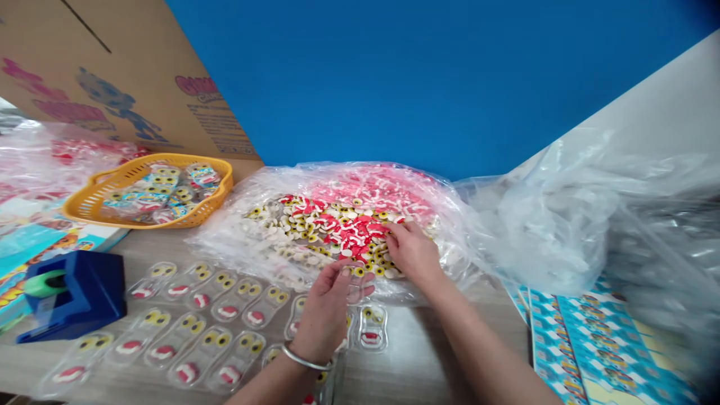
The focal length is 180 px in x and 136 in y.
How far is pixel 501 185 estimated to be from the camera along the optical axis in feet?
1.48

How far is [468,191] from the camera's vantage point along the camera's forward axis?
0.42 meters

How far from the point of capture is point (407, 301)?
29.2 centimetres

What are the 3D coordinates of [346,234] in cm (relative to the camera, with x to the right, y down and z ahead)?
(-1.8, 9.4, 38.0)

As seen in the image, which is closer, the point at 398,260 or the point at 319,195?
the point at 398,260

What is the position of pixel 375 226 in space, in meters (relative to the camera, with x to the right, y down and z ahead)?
(0.045, 0.070, 0.379)

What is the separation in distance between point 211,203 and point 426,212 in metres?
0.45

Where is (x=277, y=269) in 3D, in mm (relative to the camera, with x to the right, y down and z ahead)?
(-144, 168, 327)

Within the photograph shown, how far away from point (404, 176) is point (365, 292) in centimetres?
30.3

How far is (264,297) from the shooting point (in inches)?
12.20

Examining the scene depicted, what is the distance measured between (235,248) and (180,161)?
33.8 cm

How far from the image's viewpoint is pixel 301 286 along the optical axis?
31.8 cm

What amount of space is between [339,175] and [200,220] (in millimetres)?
322

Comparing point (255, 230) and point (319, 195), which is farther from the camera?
point (319, 195)

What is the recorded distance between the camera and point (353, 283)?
293mm

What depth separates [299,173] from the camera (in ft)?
1.27

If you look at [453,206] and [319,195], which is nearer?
[453,206]

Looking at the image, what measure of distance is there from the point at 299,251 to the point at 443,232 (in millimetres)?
288

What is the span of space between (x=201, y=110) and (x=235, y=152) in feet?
0.48

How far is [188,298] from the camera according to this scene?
29.6cm

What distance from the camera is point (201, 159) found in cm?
41.4
